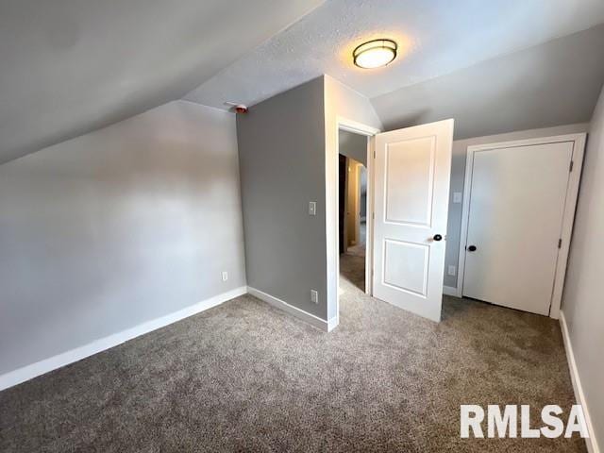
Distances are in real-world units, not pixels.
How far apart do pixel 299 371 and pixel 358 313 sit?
1021mm

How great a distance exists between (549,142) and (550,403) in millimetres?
2178

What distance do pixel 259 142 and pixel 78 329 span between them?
91.5 inches

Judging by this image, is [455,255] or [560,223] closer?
[560,223]

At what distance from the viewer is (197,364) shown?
1936 mm

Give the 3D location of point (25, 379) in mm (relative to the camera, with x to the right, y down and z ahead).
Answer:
(-2052, 1140, 1825)

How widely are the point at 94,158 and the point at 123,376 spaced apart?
5.67 feet

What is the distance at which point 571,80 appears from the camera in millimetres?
1850

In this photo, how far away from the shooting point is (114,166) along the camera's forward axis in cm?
211

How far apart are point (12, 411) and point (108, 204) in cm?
149

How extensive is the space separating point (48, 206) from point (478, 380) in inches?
132

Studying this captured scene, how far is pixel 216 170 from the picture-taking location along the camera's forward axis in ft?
9.07

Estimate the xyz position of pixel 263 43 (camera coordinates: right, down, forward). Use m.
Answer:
(-0.24, -1.16, 1.55)

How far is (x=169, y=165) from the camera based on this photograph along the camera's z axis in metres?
2.42

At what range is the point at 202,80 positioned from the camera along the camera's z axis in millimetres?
1993

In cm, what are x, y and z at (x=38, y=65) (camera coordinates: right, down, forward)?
(-79, -48, 73)

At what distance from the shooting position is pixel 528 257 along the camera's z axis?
8.29 ft

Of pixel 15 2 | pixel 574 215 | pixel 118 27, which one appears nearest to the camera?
pixel 15 2

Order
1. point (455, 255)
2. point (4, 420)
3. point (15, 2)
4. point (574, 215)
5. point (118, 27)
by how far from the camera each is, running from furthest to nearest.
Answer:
point (455, 255) > point (574, 215) > point (4, 420) > point (118, 27) > point (15, 2)

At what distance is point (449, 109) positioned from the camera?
241 cm

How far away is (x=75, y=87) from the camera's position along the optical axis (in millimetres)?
1012

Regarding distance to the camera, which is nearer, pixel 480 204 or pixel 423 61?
pixel 423 61

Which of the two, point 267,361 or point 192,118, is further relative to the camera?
point 192,118
